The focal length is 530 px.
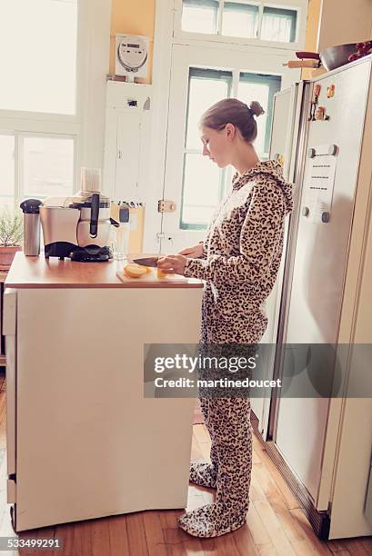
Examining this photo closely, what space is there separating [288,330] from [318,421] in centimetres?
42

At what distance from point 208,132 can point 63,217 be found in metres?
0.61

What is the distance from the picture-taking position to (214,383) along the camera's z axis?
1.88 m

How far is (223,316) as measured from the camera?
1.81 m

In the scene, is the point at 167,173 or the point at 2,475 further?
the point at 167,173

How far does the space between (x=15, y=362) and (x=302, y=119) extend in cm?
144

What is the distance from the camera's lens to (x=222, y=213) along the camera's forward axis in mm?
1839

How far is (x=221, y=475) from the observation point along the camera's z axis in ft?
6.30

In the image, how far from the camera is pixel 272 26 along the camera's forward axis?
126 inches

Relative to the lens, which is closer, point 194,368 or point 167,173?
point 194,368

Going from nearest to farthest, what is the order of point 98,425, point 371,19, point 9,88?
1. point 98,425
2. point 371,19
3. point 9,88

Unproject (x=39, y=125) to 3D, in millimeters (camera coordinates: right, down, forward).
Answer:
(-846, -880, 3088)

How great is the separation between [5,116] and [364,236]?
2.22m

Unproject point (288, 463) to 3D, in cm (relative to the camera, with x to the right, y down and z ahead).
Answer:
(42, 76, 220)

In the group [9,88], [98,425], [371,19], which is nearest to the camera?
[98,425]

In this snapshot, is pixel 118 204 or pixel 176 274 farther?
pixel 118 204

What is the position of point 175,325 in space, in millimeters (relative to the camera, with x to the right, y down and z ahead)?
(-34, 163, 1824)

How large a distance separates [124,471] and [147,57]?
2.24 meters

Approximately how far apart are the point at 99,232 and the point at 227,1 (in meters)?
1.87

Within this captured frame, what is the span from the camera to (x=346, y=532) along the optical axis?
6.24ft

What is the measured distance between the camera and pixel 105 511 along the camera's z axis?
1929 millimetres

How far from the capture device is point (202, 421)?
2.75 metres

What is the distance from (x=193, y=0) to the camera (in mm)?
3057
